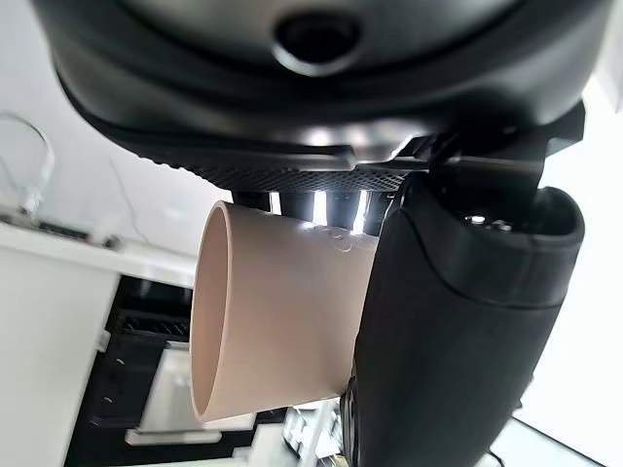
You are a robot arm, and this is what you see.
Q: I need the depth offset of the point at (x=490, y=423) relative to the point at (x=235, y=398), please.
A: Something like -2.1 cm.
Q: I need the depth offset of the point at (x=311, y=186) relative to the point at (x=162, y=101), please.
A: Something like 4.6 cm.
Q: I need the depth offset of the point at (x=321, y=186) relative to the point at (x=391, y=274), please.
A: Something like 2.7 cm.
